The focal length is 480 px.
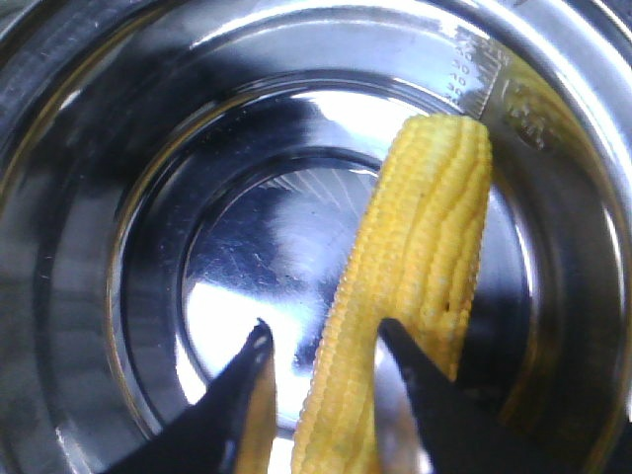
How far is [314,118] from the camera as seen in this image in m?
0.227

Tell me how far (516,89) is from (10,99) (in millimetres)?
173

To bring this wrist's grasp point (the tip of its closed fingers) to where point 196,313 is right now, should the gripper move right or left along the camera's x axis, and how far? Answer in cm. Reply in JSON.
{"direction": "left", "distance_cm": 6.0}

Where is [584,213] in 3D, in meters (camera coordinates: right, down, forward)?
(0.086, -0.004, 0.159)

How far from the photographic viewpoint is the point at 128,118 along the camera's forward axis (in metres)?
0.204

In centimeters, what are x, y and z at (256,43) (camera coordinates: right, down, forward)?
(-2.6, -7.6, 20.2)

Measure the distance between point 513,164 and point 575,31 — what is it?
60 millimetres

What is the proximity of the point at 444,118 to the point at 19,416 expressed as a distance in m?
0.182

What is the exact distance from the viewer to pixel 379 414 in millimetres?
101

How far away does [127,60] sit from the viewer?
184 mm

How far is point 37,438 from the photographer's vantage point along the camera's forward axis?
0.170 m

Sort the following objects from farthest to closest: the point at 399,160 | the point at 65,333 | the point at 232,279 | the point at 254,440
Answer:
the point at 232,279
the point at 65,333
the point at 399,160
the point at 254,440

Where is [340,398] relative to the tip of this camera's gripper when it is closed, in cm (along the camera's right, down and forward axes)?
(0.6, 2.1, 3.2)

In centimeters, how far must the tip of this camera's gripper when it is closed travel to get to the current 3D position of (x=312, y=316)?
10.1

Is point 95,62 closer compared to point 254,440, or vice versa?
point 254,440

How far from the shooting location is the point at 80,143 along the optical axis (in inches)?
7.68

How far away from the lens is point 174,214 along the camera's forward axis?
0.769 feet

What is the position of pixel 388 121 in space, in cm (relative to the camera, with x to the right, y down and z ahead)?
(3.1, -4.7, 21.8)

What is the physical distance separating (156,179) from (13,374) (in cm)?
9.9

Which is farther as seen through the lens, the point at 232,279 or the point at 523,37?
the point at 232,279

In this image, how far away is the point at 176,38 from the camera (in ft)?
0.608

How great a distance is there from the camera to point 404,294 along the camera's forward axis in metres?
0.151

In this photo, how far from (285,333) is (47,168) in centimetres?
11.8

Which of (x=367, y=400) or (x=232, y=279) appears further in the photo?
(x=232, y=279)

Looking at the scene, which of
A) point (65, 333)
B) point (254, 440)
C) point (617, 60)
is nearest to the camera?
point (254, 440)

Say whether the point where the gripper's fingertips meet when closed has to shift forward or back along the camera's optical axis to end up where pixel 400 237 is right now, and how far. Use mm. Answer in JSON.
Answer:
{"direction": "forward", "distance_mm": 40}

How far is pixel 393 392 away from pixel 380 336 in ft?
0.059
